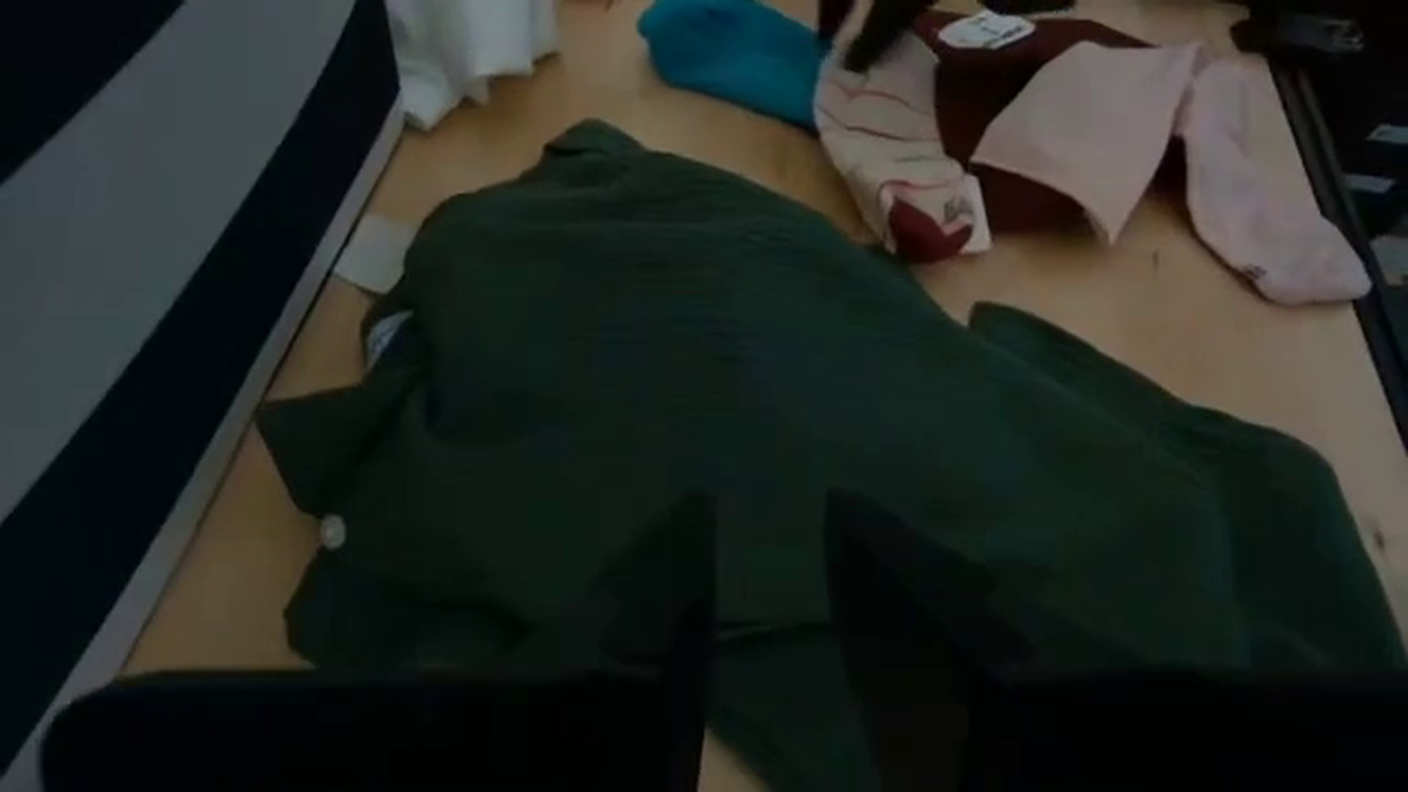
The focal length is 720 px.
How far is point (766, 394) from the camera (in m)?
0.241
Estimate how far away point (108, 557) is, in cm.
21.1
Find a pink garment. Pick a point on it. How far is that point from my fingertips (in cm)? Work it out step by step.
Where the fingertips would meet: at (775, 528), depth ≈ 11.0 cm
Pink garment: at (1083, 130), depth ≈ 34.7 cm
Ahead = object depth − fingertip depth = 34.7 − 11.0 = 23.7 cm
Right of the fingertips ≈ 17.3 cm
Down from the fingertips ≈ -15.3 cm
Straight-line distance = √(ahead² + right² + down²) = √(23.7² + 17.3² + (-15.3)²) = 33.1 cm
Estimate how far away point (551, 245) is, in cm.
26.5
